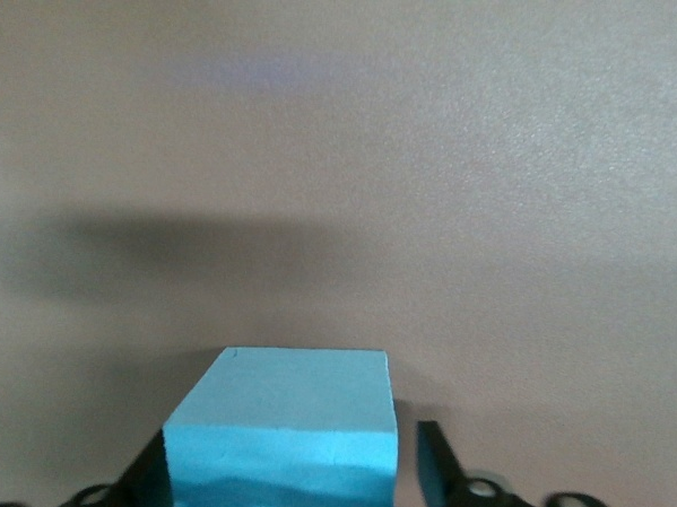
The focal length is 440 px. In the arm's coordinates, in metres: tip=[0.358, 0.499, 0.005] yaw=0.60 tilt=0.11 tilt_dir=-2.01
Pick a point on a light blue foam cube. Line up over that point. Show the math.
Light blue foam cube: pixel (281, 439)
Spot straight below the gripper: (302, 431)
Offset right in the picture ~ 0.004 m
Offset up in the picture ~ 0.027 m
Picture right, in the arm's axes = (cos(yaw), sin(yaw)) = (cos(0.60), sin(0.60)) = (0.825, 0.565)
Picture up, in the arm's axes = (-sin(yaw), cos(yaw)) = (-0.565, 0.825)
Move = offset right * picture right + offset up * picture up = 0.004 * (0.825, 0.565) + 0.027 * (-0.565, 0.825) = (-0.012, 0.025) m
Target = tip + move = (0.358, 0.499) + (-0.012, 0.025) = (0.346, 0.524) m
Length of the move = sqrt((-0.012)**2 + 0.025**2) = 0.028 m
Lined up before moving (within 0.02 m)? 0.028 >= 0.02, so no
